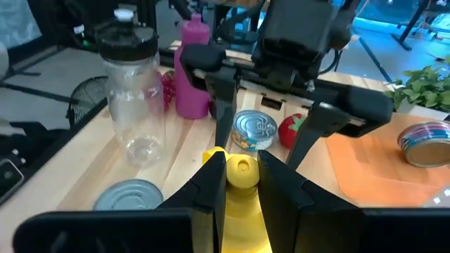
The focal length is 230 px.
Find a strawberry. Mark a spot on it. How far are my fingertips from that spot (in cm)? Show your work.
Where the fingertips would meet: pixel (245, 163), depth ≈ 10.9 cm
Strawberry: pixel (291, 123), depth ≈ 41.0 cm
Ahead = object depth - fingertip depth = 41.0 - 10.9 = 30.1 cm
Right of the fingertips ≈ 11.1 cm
Down from the fingertips ≈ -2.1 cm
Total distance = √(ahead² + right² + down²) = √(30.1² + 11.1² + (-2.1)²) = 32.2 cm
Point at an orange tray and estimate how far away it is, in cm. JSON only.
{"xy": [380, 181], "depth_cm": 34.3}
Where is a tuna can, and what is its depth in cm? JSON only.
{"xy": [254, 131], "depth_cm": 42.2}
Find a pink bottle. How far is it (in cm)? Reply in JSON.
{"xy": [191, 98], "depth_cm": 44.1}
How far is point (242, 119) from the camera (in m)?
0.441
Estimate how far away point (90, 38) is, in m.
0.672
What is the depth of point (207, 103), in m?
0.466
